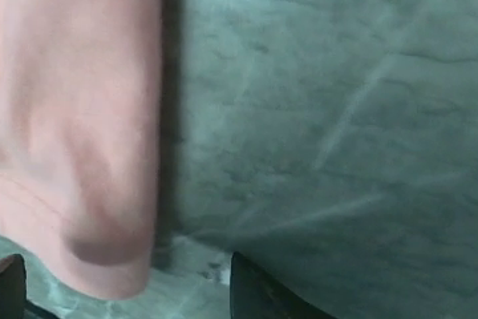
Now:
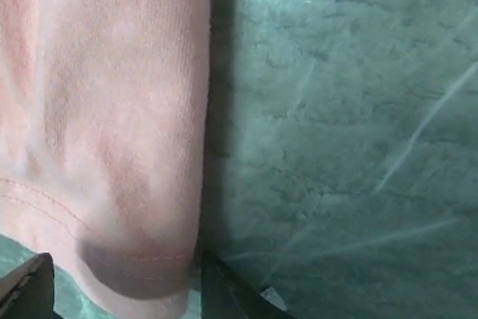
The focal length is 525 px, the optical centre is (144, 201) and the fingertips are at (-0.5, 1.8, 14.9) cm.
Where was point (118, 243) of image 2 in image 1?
[82, 224]
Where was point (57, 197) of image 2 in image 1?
[23, 181]
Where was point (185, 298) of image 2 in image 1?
[146, 276]
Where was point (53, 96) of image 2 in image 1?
[18, 85]
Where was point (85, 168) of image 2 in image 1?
[49, 152]
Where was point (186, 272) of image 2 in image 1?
[146, 250]
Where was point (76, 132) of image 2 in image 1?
[40, 118]
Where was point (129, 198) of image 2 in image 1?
[91, 180]
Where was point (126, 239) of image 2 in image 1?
[89, 220]
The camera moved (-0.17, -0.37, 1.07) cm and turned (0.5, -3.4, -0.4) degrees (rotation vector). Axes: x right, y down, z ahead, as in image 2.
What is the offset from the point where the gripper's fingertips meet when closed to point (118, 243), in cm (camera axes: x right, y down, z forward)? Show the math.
In image 1: (82, 224)
Lens distortion: small
Without the rotation = (82, 224) rotated by (-0.5, 3.4, 0.4) degrees = (113, 228)
Shift in y = 228 - 243 = -15 px
Pixels from centre = 228 - 201 = 27 px
Depth = (focal length * move down - pixels from centre * move ahead) / shift = (525 * (-0.37) - 27 * 1.07) / (-15) = (-194.25 - 28.89) / (-15) = -223.14 / (-15) = 14.9 cm
Right of the camera = (x - centre x) * depth / focal length = (118 - 144) * 14.9 / 525 = -0.7 cm
Down from the camera = (y - centre y) * depth / focal length = (243 - 201) * 14.9 / 525 = 1.2 cm
From the fingertips = (right, down, depth) - fingertips = (-0.7, 1.2, 14.9) - (-0.5, 1.8, 14.9) = (-0.2, -0.6, 0.0) cm
Is that point where the fingertips would close? yes
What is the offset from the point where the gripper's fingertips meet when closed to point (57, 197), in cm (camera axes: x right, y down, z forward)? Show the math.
In image 1: (23, 181)
Lens distortion: small
Without the rotation = (23, 181) rotated by (-0.5, 3.4, 0.4) degrees = (56, 185)
Shift in y = 185 - 197 = -12 px
Pixels from centre = 185 - 201 = -16 px
Depth = (focal length * move down - pixels from centre * move ahead) / shift = (525 * (-0.37) - (-16) * 1.07) / (-12) = (-194.25 - (-17.12)) / (-12) = -177.13 / (-12) = 14.8 cm
Right of the camera = (x - centre x) * depth / focal length = (57 - 144) * 14.8 / 525 = -2.5 cm
Down from the camera = (y - centre y) * depth / focal length = (197 - 201) * 14.8 / 525 = -0.1 cm
From the fingertips = (right, down, depth) - fingertips = (-2.5, -0.1, 14.8) - (-0.5, 1.8, 14.9) = (-2.0, -1.9, -0.1) cm
Is that point where the fingertips would close? maybe
